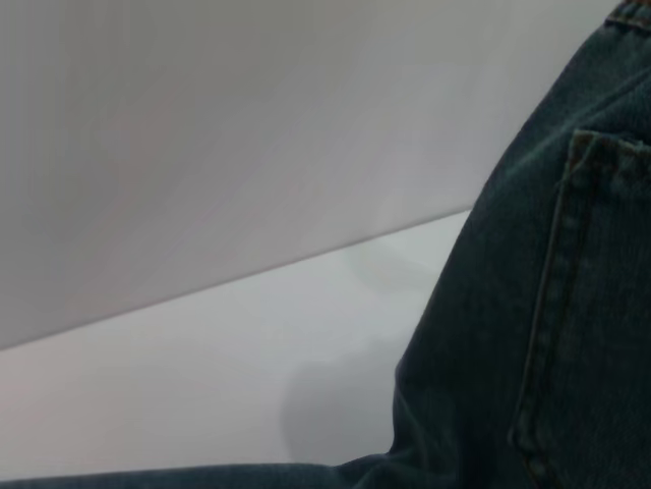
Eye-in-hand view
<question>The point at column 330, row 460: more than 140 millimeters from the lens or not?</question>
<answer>Yes</answer>
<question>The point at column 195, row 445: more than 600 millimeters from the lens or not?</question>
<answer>No</answer>
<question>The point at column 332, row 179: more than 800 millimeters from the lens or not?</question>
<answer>No</answer>
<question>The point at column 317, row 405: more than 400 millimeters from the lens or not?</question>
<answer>No</answer>
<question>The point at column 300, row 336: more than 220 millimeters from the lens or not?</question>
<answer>Yes</answer>
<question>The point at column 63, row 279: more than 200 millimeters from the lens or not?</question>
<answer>Yes</answer>
